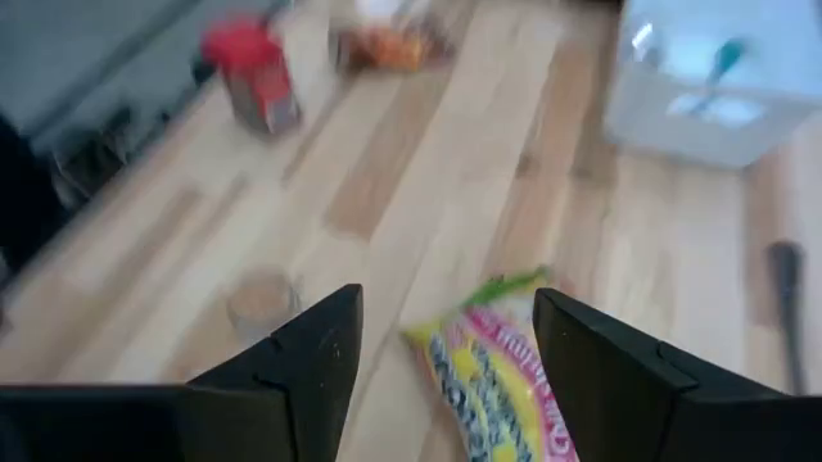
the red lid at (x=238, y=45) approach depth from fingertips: 26.6 cm
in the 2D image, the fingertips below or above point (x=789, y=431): above
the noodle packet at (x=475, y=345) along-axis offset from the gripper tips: 10.5 cm
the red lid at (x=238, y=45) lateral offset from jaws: left: 15.0 cm
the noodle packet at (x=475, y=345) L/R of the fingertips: right
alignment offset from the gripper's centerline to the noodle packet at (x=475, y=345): right: 2.5 cm, down: 8.7 cm
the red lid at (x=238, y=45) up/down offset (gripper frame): up: 8.0 cm
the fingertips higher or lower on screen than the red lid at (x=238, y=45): lower
